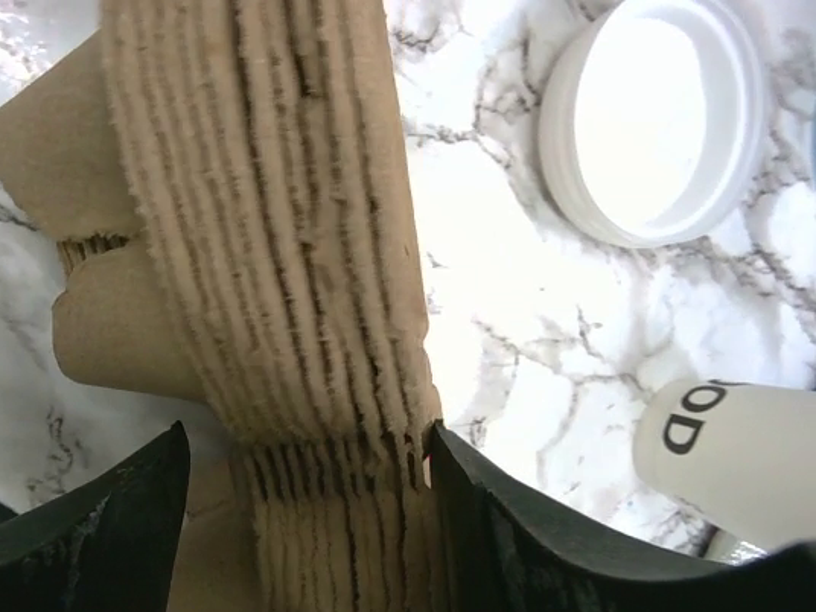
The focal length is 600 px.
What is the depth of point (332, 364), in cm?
11.8
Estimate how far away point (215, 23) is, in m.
0.101
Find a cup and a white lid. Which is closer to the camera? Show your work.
Cup: pixel (729, 448), depth ~ 25.5 cm
White lid: pixel (655, 105), depth ~ 23.0 cm
Depths: 23.0 < 25.5
Closer: white lid
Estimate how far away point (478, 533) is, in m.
0.096
